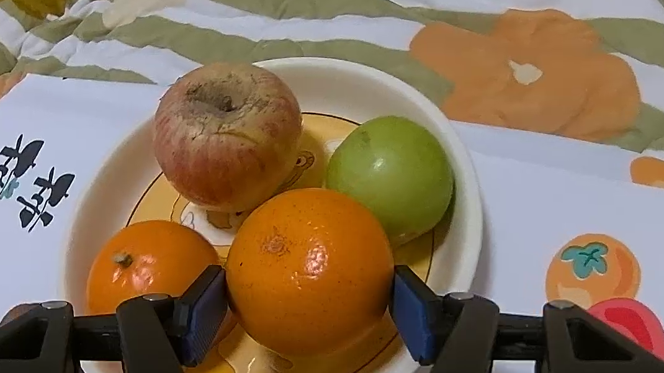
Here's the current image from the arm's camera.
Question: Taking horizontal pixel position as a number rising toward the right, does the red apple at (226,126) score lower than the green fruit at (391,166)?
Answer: yes

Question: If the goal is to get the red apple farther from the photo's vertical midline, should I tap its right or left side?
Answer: right

